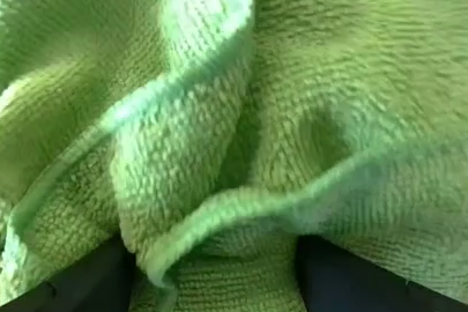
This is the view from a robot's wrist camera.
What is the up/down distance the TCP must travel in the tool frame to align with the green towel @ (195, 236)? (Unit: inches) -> up by 0.6 inches
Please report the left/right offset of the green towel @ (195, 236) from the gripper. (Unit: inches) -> left by 0.3 inches
